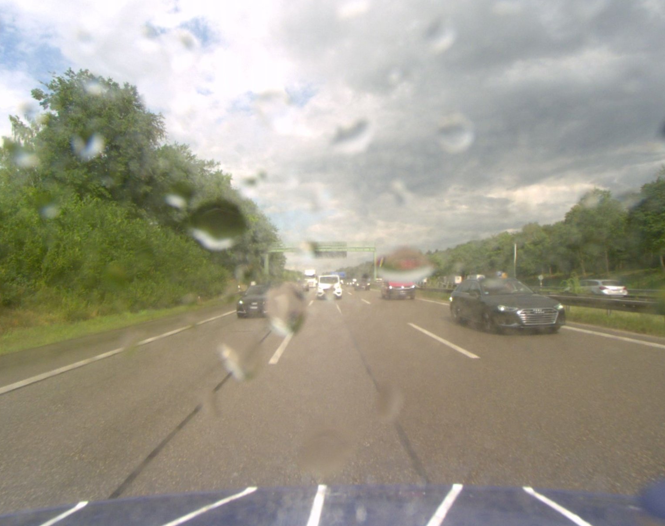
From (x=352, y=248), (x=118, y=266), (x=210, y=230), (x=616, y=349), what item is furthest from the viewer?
(x=352, y=248)

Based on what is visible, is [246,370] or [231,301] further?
[231,301]

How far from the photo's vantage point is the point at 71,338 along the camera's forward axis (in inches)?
512

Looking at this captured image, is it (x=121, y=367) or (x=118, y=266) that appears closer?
(x=121, y=367)

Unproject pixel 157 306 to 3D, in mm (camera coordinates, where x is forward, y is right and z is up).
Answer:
(25061, -11185, -2845)

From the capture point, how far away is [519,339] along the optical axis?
1028 cm

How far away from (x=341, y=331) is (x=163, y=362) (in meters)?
5.75

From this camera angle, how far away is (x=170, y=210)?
39.9 m

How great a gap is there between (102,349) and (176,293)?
18305 mm

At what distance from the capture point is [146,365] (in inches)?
320

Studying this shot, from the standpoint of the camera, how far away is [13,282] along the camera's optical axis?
15.7m

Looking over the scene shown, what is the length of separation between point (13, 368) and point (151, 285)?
17359mm

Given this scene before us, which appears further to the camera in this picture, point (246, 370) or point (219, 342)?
point (219, 342)

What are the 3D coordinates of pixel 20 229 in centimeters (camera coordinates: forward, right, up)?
(1692, -1344, 141)

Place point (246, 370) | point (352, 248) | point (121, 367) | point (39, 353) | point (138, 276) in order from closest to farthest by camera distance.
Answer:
point (246, 370), point (121, 367), point (39, 353), point (138, 276), point (352, 248)

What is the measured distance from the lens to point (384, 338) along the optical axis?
10.9 meters

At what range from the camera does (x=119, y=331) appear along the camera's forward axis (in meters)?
14.5

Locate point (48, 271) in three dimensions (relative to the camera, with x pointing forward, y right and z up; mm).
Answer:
(17366, -12596, -396)

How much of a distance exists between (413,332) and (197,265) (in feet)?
96.6

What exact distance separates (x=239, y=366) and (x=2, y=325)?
441 inches

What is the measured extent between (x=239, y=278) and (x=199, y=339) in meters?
48.5

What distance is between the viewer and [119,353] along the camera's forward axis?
32.0 feet

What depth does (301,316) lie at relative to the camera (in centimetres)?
1795
